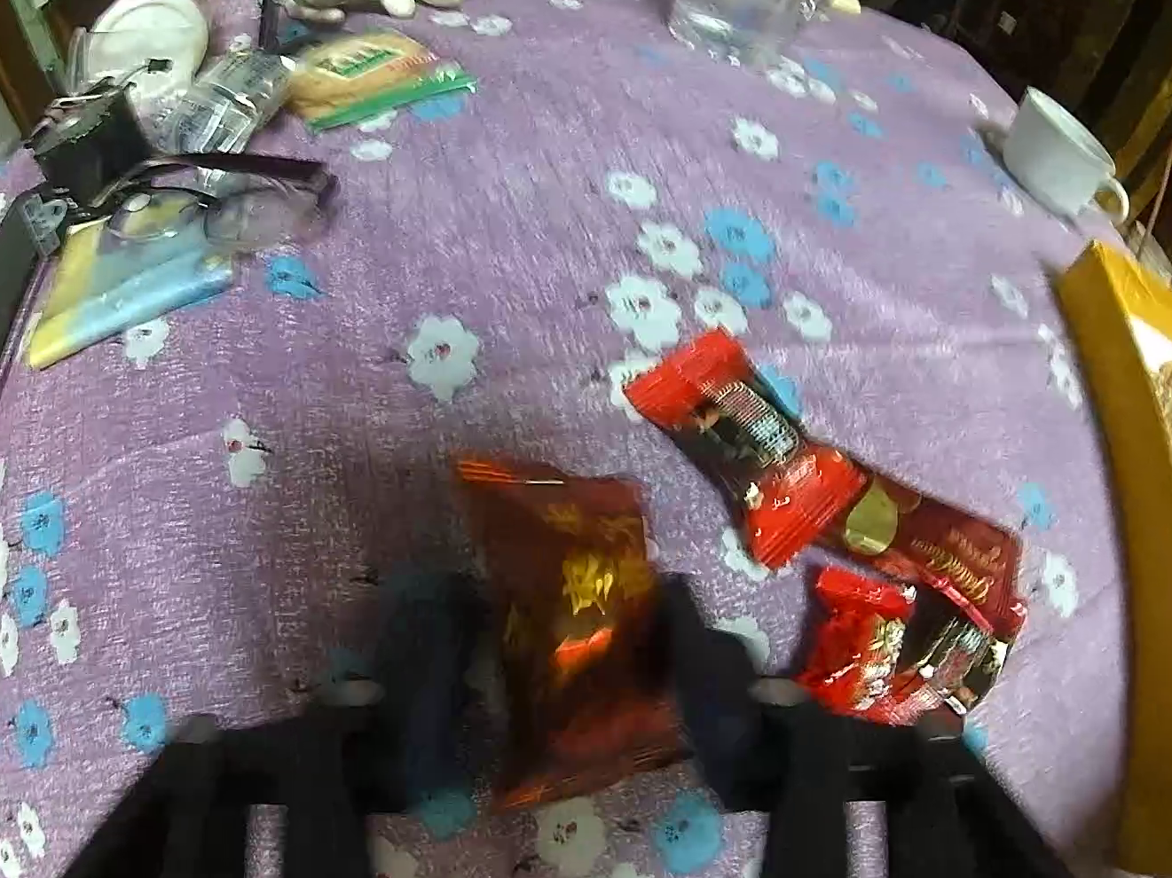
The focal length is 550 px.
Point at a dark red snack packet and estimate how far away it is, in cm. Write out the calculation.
Location: (563, 544)
Edges: (500, 632), (653, 613)
Apparent span = √((653 − 500)² + (632 − 613)²) = 154 px
True span ≈ 2.9 cm
Depth = focal length × true span / apparent span = 550 × 2.9 / 154 = 10.4 cm
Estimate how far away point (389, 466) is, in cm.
13.9
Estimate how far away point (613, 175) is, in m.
0.195
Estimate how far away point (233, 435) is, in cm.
13.7
